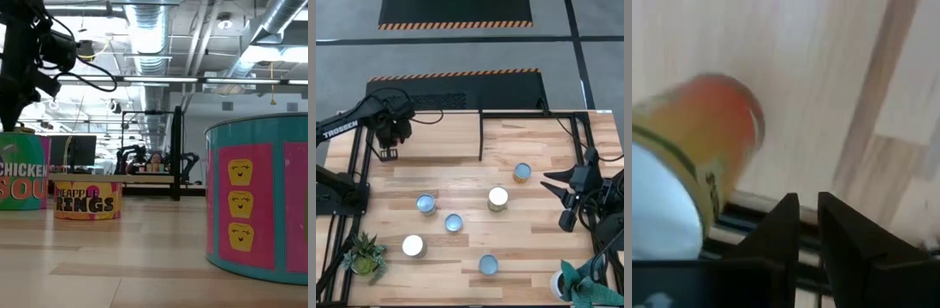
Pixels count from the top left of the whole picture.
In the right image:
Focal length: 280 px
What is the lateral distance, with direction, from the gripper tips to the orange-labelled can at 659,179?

Left: 5.3 cm

